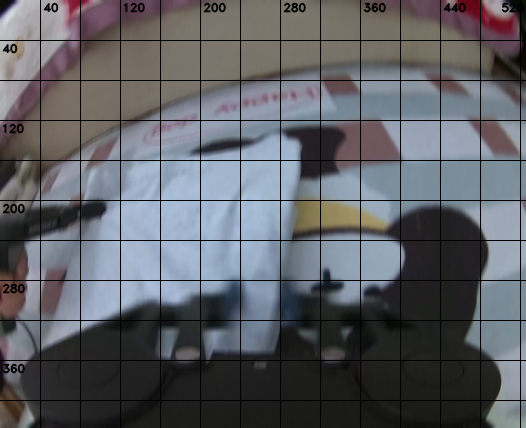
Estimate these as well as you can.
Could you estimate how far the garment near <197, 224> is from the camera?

about 0.197 metres

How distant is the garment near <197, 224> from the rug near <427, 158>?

about 0.236 metres

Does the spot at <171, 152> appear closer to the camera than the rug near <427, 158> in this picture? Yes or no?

no

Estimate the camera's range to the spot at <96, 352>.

about 0.048 metres

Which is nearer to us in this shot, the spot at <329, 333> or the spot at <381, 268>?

the spot at <329, 333>

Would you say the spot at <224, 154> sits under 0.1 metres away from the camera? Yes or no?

no

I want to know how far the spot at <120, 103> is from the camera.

about 0.371 metres

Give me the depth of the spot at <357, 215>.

about 0.190 metres

